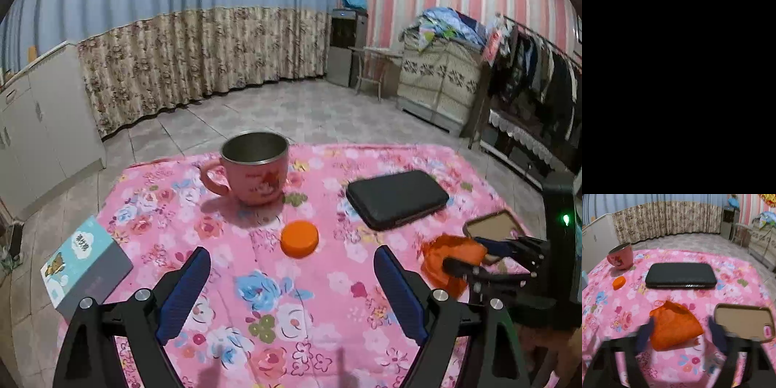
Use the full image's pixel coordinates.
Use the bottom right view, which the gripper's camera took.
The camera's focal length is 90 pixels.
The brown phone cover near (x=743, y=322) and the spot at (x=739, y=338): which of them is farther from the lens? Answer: The brown phone cover near (x=743, y=322).
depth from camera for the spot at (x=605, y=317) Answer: 137 mm.
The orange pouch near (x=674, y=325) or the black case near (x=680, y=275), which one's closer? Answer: The orange pouch.
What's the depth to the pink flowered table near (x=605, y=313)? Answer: 144 mm.
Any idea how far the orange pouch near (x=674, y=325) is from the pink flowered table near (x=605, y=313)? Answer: 154 mm.
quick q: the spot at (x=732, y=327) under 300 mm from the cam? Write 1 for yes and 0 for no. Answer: 1
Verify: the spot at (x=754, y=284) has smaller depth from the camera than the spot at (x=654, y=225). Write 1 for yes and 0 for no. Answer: 1
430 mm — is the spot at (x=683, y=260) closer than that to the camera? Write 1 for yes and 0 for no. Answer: 1
